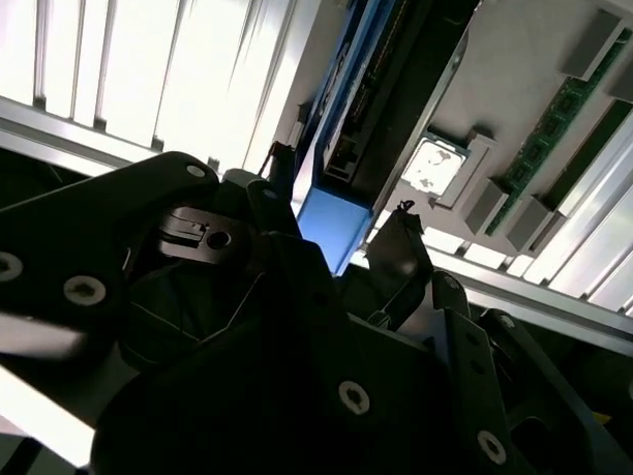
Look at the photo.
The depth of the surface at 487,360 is 88 millimetres.
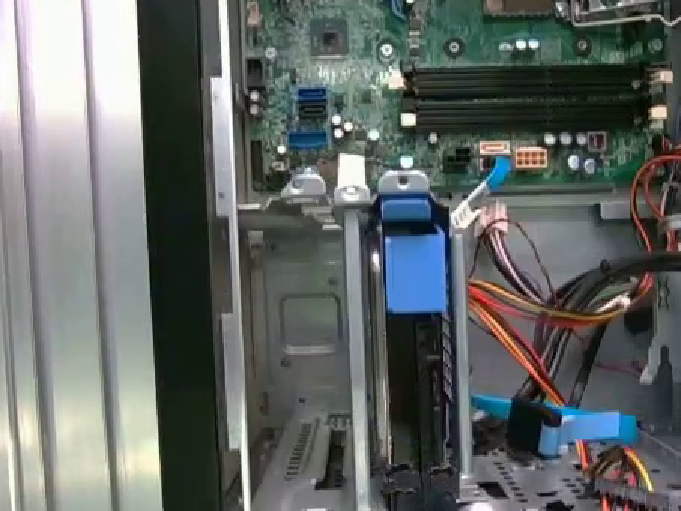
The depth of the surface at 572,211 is 354 millimetres.
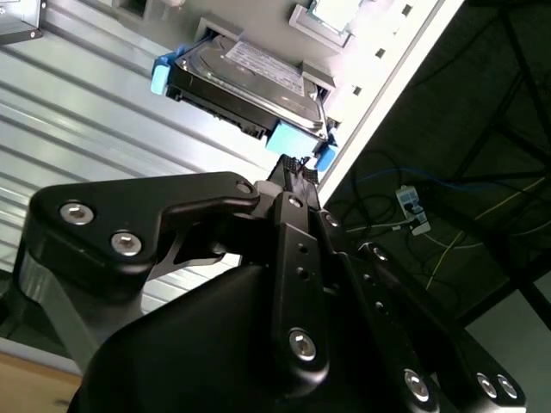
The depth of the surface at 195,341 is 63 millimetres.
